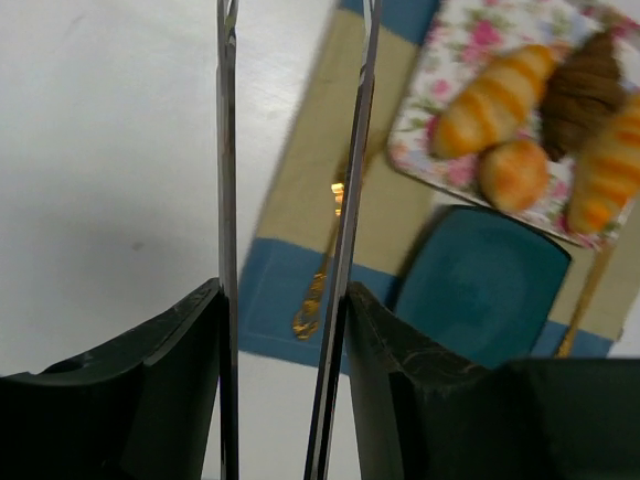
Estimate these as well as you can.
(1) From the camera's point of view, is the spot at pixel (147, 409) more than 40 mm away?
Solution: yep
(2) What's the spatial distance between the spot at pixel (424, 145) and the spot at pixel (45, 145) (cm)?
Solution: Roughly 31.0 cm.
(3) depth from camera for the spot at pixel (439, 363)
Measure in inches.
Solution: 3.1 in, roughly.
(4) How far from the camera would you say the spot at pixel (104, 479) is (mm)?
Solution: Estimated at 64 mm.
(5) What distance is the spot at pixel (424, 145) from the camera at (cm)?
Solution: Around 39.9 cm.
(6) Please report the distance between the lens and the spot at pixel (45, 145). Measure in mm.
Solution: The spot at pixel (45, 145) sits about 306 mm away.
